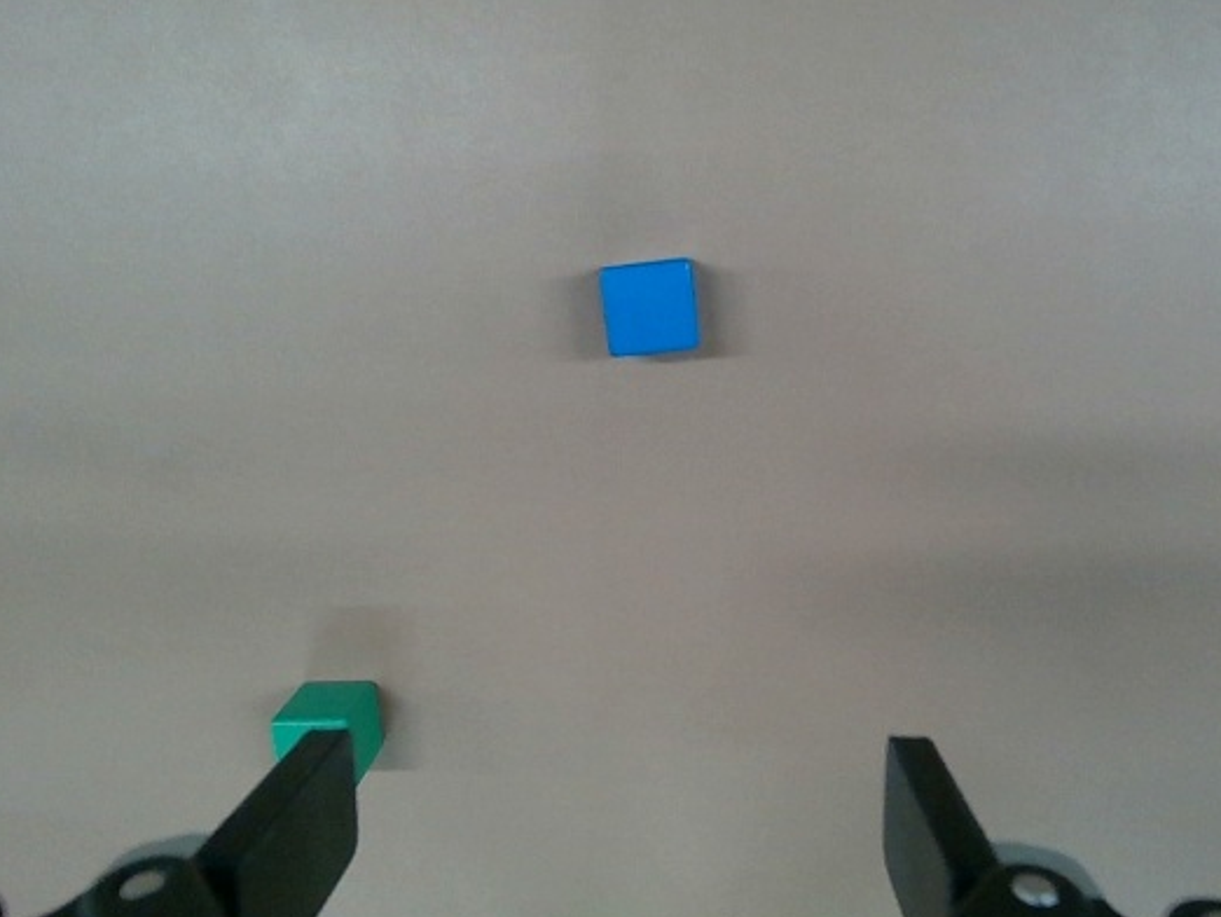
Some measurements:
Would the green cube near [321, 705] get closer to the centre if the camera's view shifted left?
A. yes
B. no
A. yes
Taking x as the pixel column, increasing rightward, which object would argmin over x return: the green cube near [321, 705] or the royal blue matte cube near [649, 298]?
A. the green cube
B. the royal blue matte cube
A. the green cube
